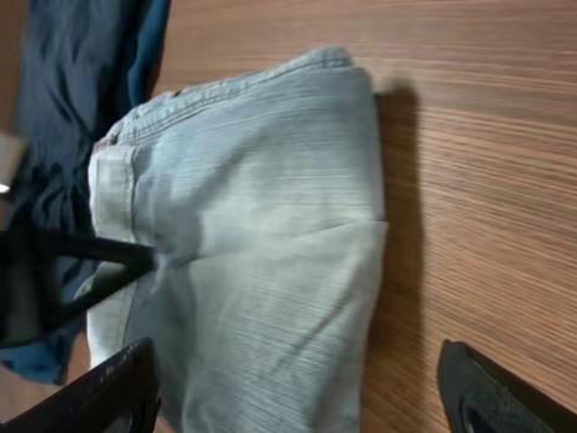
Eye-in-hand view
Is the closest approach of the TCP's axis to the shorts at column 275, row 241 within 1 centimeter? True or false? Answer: False.
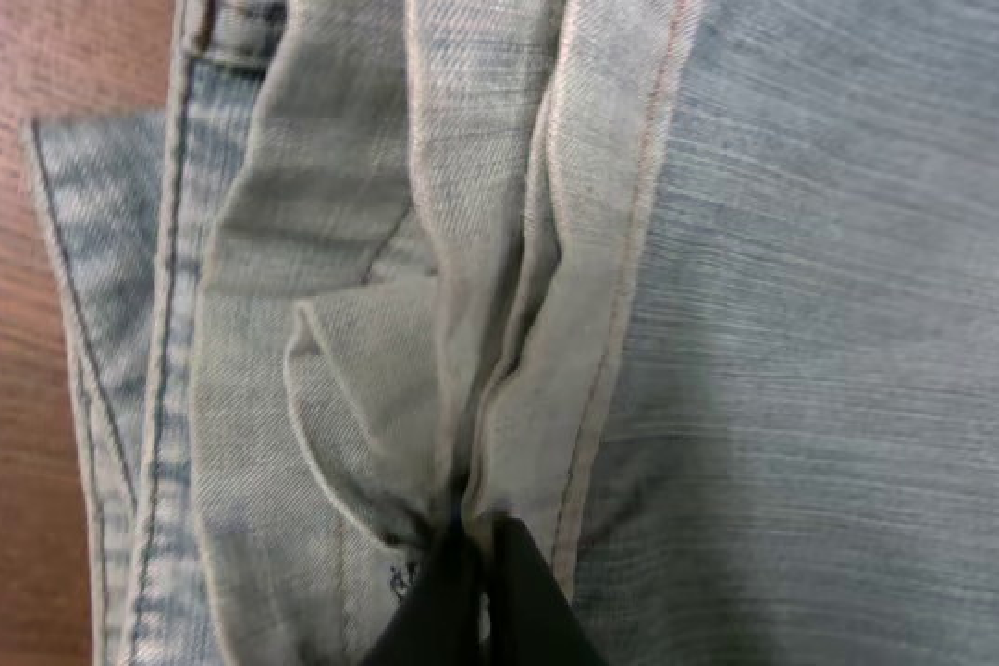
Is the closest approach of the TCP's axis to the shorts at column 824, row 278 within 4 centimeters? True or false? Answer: False.
